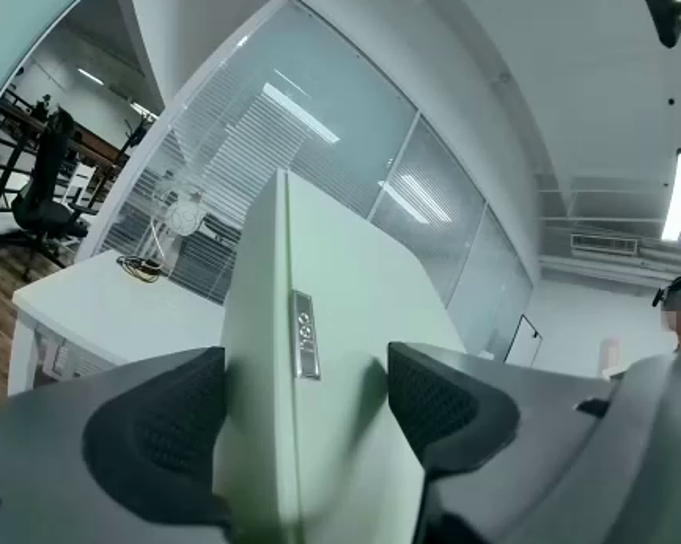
For this image, determine the depth of the point located at x=323, y=304. [inches] Use a full sentence. The range from the camera to the point located at x=323, y=304 is 3.9 inches.
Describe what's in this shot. A gripper with two dark padded fingers is around a pale, box-like object with a small metal plate on it, in an office with glass partitions, a white table and a black office chair.
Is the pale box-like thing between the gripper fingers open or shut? It looks shut.
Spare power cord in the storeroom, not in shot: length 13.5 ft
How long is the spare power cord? 13.5 ft
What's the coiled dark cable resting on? The white table
How far is point x=334, y=32 from where the picture was taken? [inches] Use a full sentence. The distance between the lens and point x=334, y=32 is 35.1 inches.
